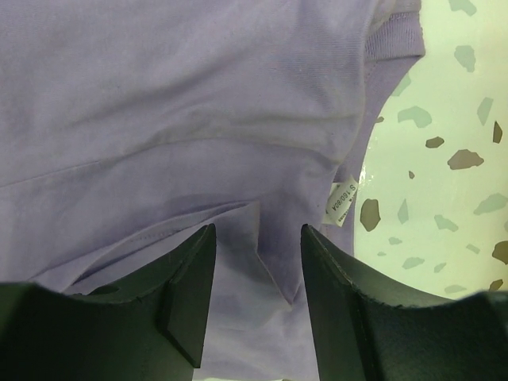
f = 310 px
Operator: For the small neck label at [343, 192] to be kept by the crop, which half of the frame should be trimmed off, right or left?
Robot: Left
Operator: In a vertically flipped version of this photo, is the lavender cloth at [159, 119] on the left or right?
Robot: Left
